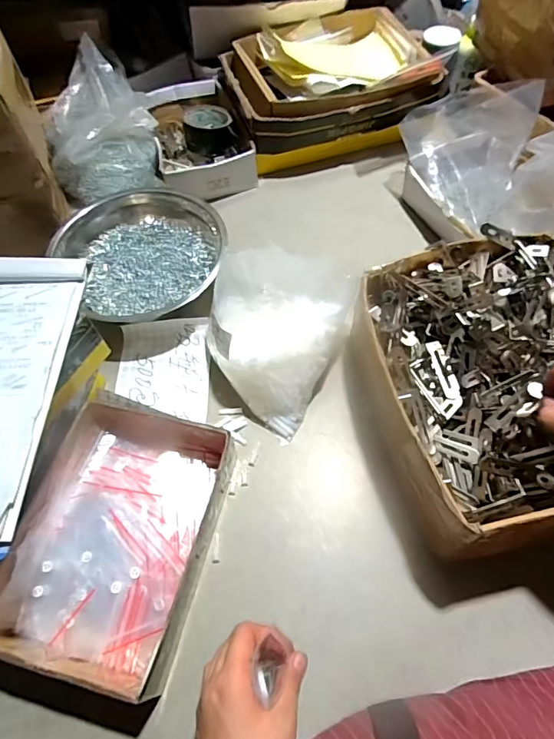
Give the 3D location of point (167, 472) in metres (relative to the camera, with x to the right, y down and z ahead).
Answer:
(-0.124, 0.116, 0.517)

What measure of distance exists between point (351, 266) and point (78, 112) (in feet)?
1.654

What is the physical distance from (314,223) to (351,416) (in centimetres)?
35.4

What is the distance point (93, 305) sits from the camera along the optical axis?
641mm

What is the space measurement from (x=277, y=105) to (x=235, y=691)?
0.754m

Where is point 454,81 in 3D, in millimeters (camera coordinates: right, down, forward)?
(326, -528, 838)

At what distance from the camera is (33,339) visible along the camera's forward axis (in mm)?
459

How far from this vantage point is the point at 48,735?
1.386 feet

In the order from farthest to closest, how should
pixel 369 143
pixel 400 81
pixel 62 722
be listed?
pixel 369 143
pixel 400 81
pixel 62 722

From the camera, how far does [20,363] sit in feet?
1.455

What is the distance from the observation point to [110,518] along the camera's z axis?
18.93 inches

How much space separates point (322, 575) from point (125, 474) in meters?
0.244

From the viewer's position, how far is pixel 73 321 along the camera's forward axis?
0.469 metres

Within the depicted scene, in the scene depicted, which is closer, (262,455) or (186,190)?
(262,455)

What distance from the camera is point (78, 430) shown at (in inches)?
20.35

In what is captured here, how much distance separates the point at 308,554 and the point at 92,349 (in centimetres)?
33.1

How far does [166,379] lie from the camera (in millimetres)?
617

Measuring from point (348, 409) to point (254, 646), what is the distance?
298 millimetres

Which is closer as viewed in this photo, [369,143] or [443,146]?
[443,146]

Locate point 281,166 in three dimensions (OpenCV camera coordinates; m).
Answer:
(0.009, -0.356, 0.800)

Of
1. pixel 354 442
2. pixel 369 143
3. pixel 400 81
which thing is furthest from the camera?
pixel 369 143

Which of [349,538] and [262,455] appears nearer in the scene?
[349,538]

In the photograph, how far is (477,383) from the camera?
1.581ft
